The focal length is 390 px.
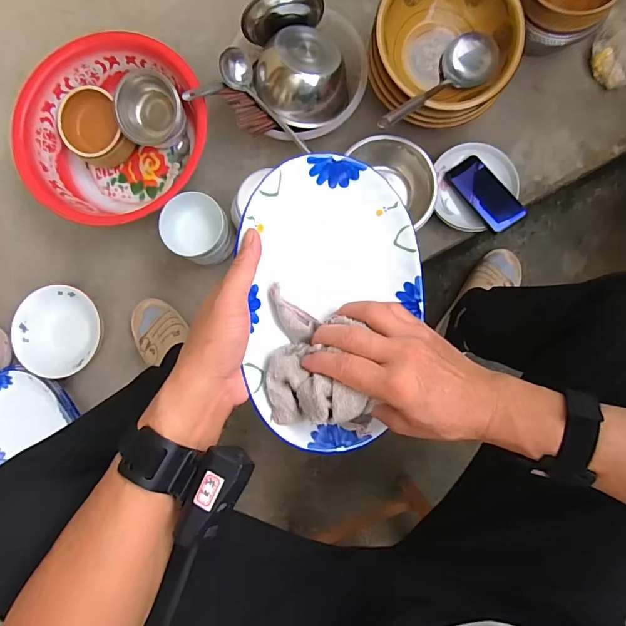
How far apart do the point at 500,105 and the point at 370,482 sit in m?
0.827

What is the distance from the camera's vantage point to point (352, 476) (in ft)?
2.698

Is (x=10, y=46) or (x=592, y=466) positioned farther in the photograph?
(x=10, y=46)

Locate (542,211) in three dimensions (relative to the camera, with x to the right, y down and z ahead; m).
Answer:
(0.521, -0.229, 0.892)

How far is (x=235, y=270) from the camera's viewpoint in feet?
1.018

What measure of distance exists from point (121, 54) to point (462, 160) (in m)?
0.720

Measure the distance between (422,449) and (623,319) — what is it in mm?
555

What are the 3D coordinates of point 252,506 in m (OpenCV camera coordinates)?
(-0.131, 0.420, 0.852)

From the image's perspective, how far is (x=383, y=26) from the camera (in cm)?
68.0

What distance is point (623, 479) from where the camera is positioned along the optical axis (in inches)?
11.02

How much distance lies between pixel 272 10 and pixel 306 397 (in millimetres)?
730

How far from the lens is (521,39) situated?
675mm

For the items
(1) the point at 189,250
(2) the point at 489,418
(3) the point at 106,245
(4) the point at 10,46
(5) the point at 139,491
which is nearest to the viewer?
(5) the point at 139,491

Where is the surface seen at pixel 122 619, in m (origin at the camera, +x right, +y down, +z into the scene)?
(-0.134, 0.216, 0.277)

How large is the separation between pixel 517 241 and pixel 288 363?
2.521ft

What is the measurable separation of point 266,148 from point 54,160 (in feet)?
1.439

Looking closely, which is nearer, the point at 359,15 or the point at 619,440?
the point at 619,440

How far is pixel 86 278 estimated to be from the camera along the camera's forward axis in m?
0.845

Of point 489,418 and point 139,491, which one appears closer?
point 139,491

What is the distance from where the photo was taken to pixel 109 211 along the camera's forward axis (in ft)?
2.712

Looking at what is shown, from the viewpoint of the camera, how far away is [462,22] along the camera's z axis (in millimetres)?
732

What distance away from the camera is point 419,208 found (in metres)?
0.764

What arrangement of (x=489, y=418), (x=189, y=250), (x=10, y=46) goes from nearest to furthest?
1. (x=489, y=418)
2. (x=189, y=250)
3. (x=10, y=46)
